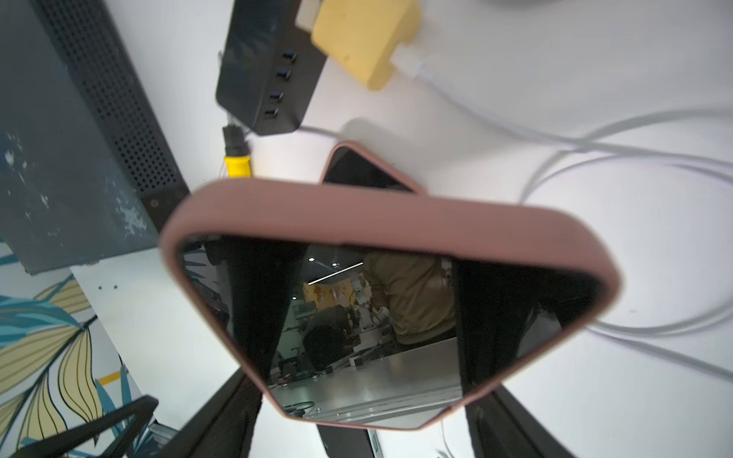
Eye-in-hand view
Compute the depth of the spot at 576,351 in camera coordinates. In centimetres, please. roughly 16.6 centimetres
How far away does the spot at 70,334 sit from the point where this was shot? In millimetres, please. roughly 519 millimetres
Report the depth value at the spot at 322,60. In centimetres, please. roughly 16.7 centimetres
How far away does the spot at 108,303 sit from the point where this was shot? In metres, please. roughly 0.457 metres
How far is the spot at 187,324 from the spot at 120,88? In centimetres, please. roughly 28.2 centimetres
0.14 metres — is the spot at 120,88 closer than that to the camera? no
